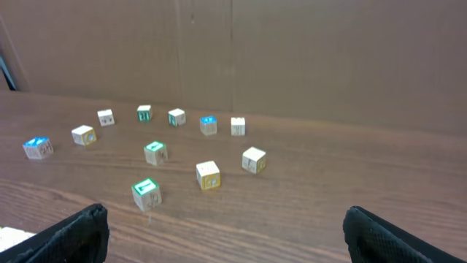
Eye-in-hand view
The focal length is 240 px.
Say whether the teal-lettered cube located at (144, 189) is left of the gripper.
Yes
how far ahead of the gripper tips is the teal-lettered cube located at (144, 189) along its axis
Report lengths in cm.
19.1 centimeters
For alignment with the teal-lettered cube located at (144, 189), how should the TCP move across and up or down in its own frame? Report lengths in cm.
12.2 centimeters to the left and 14.0 centimeters down
